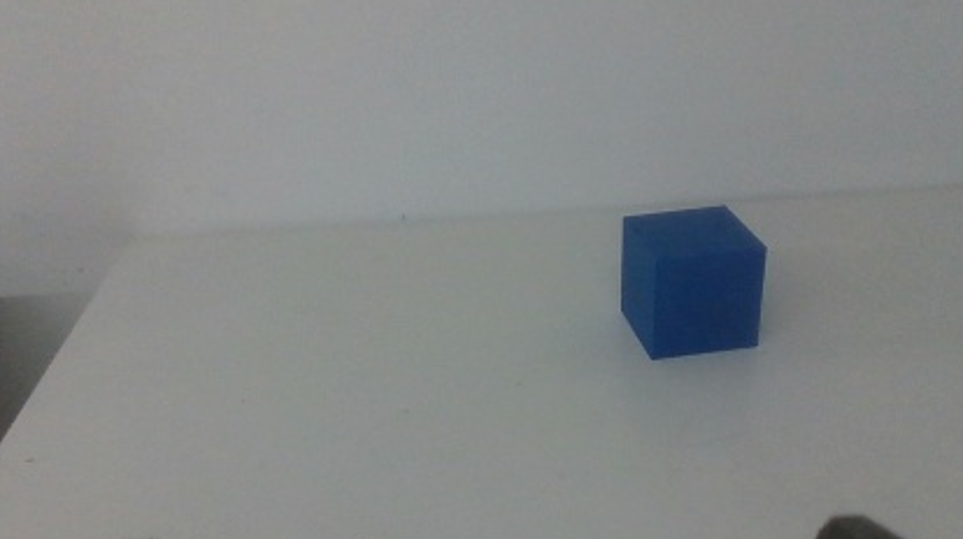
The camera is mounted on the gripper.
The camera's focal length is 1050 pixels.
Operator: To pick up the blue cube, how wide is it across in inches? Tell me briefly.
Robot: Somewhere near 2.5 inches.
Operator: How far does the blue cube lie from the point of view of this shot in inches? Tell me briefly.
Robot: The depth is 18.1 inches.
